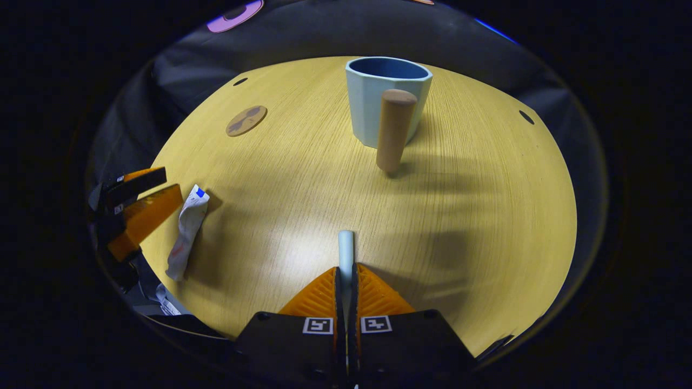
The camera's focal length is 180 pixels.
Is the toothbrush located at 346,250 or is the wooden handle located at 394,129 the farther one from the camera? The toothbrush.
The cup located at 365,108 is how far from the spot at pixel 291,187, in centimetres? 11.6 centimetres.
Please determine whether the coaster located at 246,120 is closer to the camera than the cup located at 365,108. No.
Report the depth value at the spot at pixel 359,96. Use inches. 4.8 inches.
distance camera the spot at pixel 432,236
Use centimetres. 14.2 centimetres.
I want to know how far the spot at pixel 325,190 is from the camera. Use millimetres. 171 millimetres.
